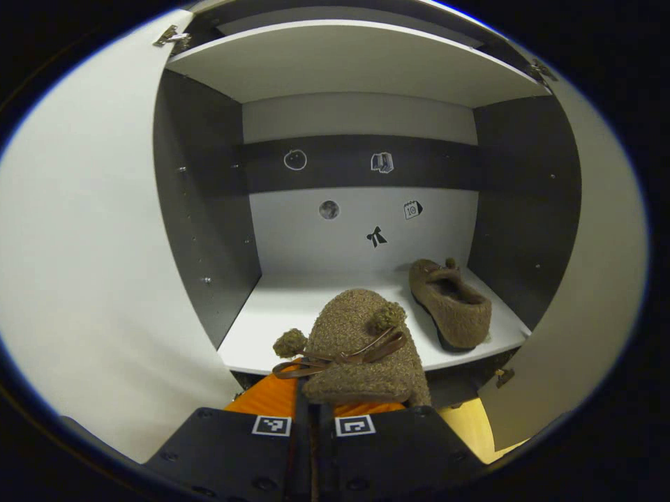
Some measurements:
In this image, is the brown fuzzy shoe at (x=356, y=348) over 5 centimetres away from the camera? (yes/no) yes
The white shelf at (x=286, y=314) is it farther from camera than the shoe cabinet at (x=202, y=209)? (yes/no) yes
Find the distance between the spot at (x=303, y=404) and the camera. around 7.5 centimetres
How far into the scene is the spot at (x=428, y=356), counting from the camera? around 24.8 centimetres
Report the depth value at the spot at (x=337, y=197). around 42.2 centimetres
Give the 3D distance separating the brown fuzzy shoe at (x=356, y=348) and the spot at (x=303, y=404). around 4.6 centimetres
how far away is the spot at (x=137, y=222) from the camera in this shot around 12.2 centimetres
